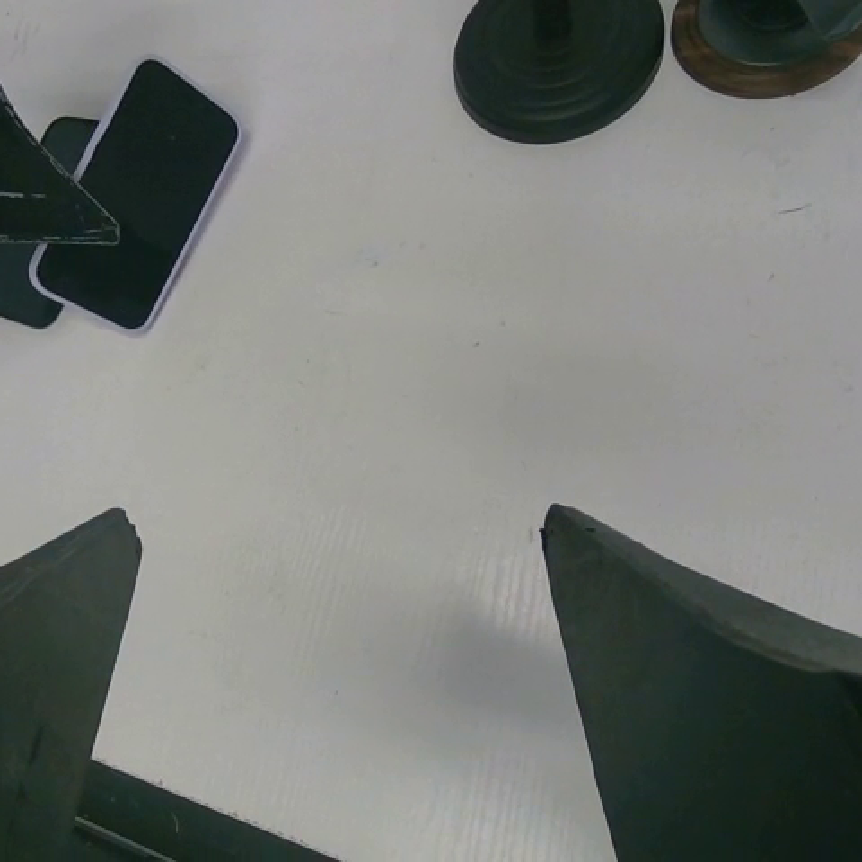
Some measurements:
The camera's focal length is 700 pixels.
**Question:** Left or right: which way must the jaws travel to line up with the phone at x=158, y=157?
**Answer:** left

**Question:** how far left or right do the fingers have to go to be in line with the brown disc at x=726, y=76
Report lengths in cm.
**Answer:** right 19.4

**Question:** Say the depth of the phone at x=158, y=157. Report lengths in cm. Just the number.
**Answer:** 42.4

